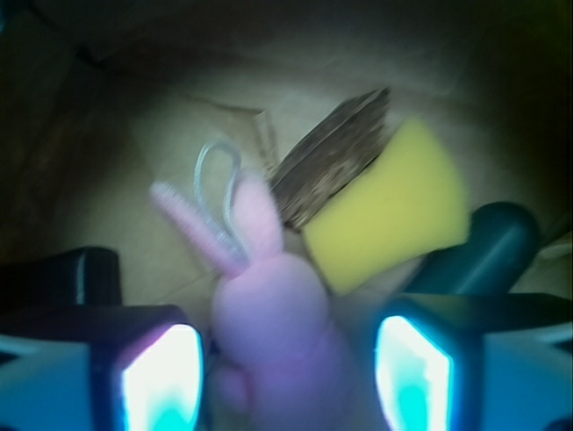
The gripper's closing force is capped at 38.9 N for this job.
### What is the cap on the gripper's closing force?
38.9 N

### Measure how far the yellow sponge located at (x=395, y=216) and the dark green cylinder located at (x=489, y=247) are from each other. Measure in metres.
0.033 m

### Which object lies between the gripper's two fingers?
A pink toy bunny

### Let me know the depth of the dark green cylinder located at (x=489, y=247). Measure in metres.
0.092 m

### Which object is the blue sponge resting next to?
The sponge is yellow, not blue; it's beside the bark.

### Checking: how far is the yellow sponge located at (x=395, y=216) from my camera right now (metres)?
0.094 m

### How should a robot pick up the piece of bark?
Grip it gently across its narrow side so that it doesn't crumble or split.

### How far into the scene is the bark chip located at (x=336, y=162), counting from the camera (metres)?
0.106 m

